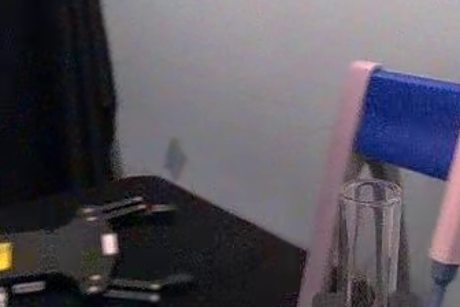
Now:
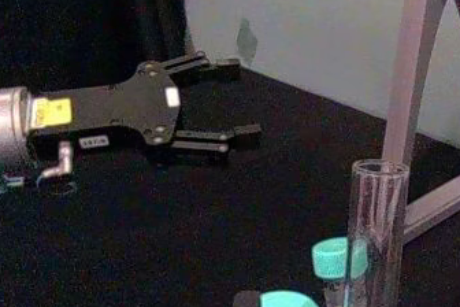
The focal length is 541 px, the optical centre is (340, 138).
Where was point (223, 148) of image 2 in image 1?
[155, 298]
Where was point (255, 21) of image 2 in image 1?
[185, 141]
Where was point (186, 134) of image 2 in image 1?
[120, 283]
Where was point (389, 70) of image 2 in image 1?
[309, 205]
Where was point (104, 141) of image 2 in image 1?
[39, 287]
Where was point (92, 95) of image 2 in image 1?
[30, 240]
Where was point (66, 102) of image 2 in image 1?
[5, 247]
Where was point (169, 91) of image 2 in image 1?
[106, 237]
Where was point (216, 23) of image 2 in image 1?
[145, 137]
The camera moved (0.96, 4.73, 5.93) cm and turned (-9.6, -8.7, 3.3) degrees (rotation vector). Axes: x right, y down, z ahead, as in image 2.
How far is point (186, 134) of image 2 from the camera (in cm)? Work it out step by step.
In image 1: (120, 283)
Lens distortion: small
Corrected for the turn = (120, 283) rotated by (9.6, 8.7, -3.3) degrees = (221, 194)
Disparity in y = 194 - 134 = 60 px
Pixels from centre = 194 - 138 = 56 px
Depth = (focal length * move down - pixels from centre * move ahead) / disparity = (541 * 4.73 - 56 * 5.93) / 60 = (2558.93 - 332.08) / 60 = 2226.85 / 60 = 37.1 cm
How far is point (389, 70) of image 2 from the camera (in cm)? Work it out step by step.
In image 1: (309, 205)
Lens distortion: small
Corrected for the turn = (309, 205) rotated by (9.6, 8.7, -3.3) degrees = (393, 113)
Disparity in y = 113 - 70 = 43 px
Pixels from centre = 113 - 138 = -25 px
Depth = (focal length * move down - pixels from centre * move ahead) / disparity = (541 * 4.73 - (-25) * 5.93) / 43 = (2558.93 - (-148.25)) / 43 = 2707.18 / 43 = 63.0 cm
